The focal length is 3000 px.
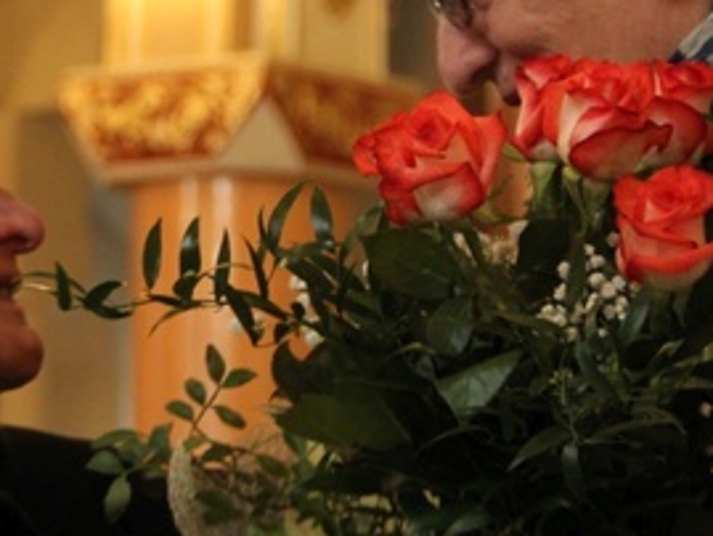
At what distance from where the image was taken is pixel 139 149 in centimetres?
1124

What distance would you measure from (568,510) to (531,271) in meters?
0.17

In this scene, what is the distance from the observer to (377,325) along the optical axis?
6.81ft

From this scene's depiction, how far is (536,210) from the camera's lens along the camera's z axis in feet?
6.77

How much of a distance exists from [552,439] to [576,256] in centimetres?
13

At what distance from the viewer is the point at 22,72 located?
16241 mm

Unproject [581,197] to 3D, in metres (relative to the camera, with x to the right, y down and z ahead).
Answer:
(0.15, -0.05, 2.05)

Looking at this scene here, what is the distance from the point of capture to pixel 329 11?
37.2 feet

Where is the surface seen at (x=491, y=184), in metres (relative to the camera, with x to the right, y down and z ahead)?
(0.10, -0.06, 2.12)

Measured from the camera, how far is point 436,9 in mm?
2603

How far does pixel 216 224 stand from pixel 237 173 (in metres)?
0.21

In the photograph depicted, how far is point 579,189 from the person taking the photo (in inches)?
80.7

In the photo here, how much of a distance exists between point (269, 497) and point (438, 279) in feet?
0.92

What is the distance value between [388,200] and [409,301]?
7 cm

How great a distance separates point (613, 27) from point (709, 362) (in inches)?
22.3

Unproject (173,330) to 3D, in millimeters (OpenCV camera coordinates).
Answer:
(-630, 215, 10320)

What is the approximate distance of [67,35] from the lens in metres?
16.1

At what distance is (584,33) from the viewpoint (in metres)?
2.51
